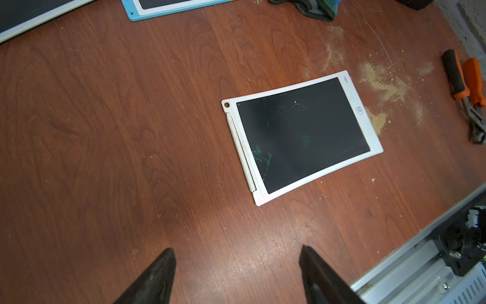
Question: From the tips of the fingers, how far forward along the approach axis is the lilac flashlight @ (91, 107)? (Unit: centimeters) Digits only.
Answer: Not in the image

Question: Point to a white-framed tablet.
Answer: (302, 137)

